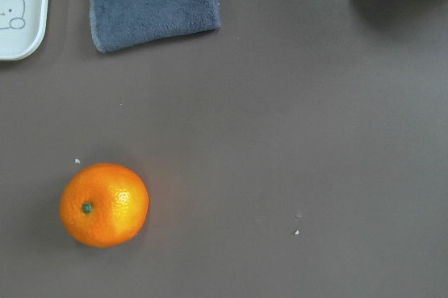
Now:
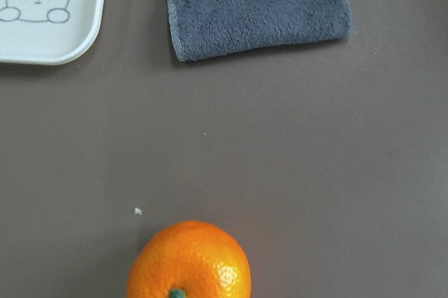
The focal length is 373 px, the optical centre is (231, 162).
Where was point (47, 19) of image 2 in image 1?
[9, 26]
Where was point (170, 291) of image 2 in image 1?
[82, 204]
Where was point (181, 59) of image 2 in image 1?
[101, 51]
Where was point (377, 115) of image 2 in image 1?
[238, 84]
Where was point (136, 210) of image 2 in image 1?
[76, 160]
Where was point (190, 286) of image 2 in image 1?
[95, 201]
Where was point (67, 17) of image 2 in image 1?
[23, 24]
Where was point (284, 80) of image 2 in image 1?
[174, 62]
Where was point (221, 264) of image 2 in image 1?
[115, 187]
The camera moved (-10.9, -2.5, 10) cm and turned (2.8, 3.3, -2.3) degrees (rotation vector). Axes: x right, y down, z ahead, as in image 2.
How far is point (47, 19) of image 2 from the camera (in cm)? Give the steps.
Match in image 1: (9, 26)
Lens distortion: small
With the camera's turn undone = (9, 26) rotated by (-2.8, -3.3, 2.3) degrees = (-11, 32)
Parallax in x = -11 - 47 = -58 px
Pixels from centre = -11 - 231 = -242 px
Depth = (focal length · move right - pixels from centre · move ahead) / parallax = (373 · (-10.9) - (-242) · 10) / (-58) = (-4065.7 - (-2420)) / (-58) = -1645.7 / (-58) = 28.4 cm
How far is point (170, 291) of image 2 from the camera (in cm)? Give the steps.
Match in image 1: (82, 204)
Lens distortion: small
With the camera's turn undone = (82, 204) rotated by (-2.8, -3.3, 2.3) degrees = (53, 217)
Parallax in x = 53 - 170 = -117 px
Pixels from centre = 53 - 231 = -178 px
Depth = (focal length · move right - pixels from centre · move ahead) / parallax = (373 · (-10.9) - (-178) · 10) / (-117) = (-4065.7 - (-1780)) / (-117) = -2285.7 / (-117) = 19.5 cm
